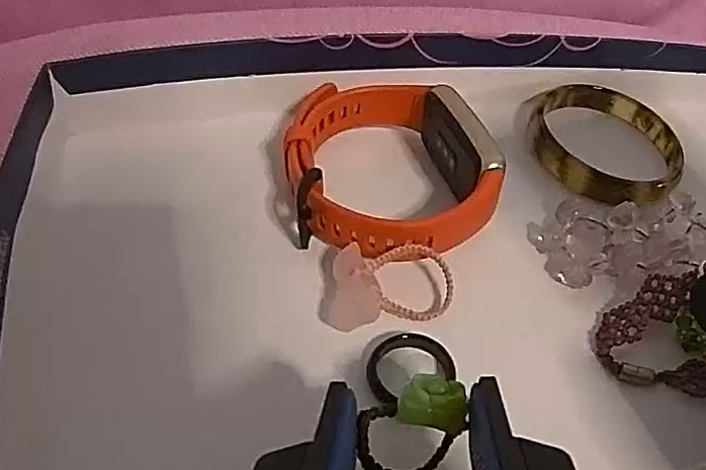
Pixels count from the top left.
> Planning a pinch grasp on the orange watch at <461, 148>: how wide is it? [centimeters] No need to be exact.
around 6 centimeters
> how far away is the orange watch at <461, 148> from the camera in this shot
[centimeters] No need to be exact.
around 19 centimeters
